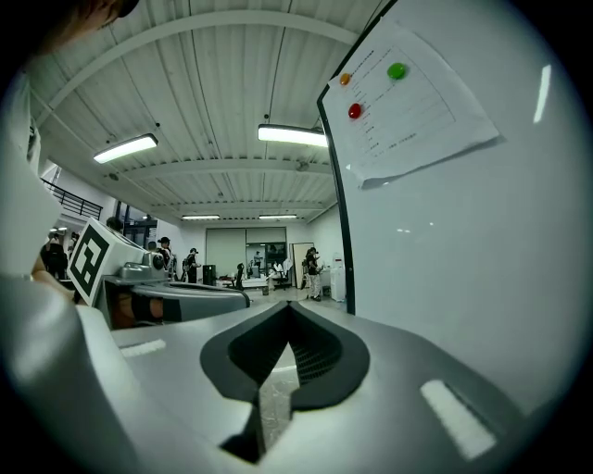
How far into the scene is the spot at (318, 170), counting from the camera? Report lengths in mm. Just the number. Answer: 2458
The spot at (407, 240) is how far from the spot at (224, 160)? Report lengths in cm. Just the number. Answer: 262
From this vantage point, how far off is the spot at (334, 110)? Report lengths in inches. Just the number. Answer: 10
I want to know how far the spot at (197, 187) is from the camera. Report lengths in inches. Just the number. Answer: 113
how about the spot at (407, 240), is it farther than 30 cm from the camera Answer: No.
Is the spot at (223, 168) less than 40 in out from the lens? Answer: No.
